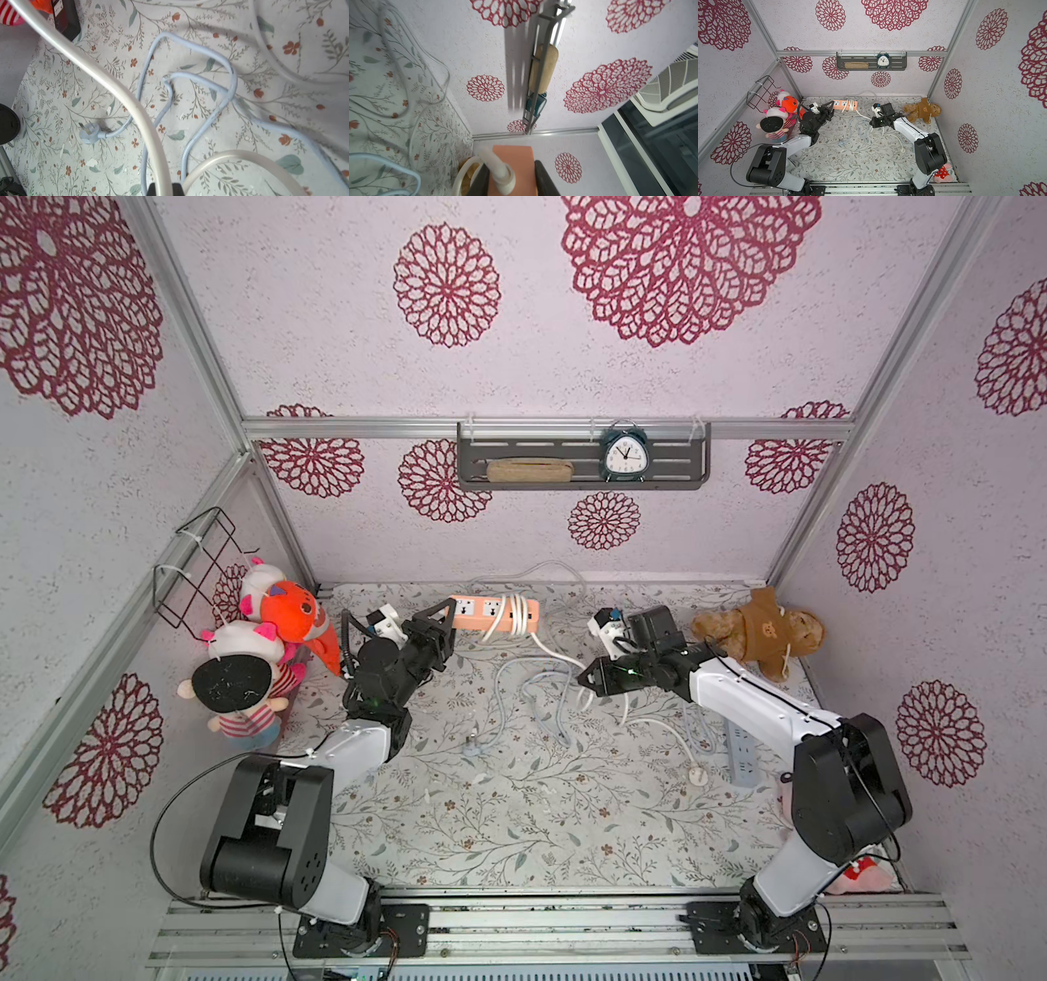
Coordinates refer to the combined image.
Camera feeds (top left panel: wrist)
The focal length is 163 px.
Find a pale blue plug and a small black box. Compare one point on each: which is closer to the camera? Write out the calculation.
Pale blue plug: pixel (89, 134), depth ≈ 29.1 cm
Small black box: pixel (65, 11), depth ≈ 39.2 cm
Compare the depths: 29.1 < 39.2
Closer: pale blue plug
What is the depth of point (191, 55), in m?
0.25
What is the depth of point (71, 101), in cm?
37.5
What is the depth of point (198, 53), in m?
0.25
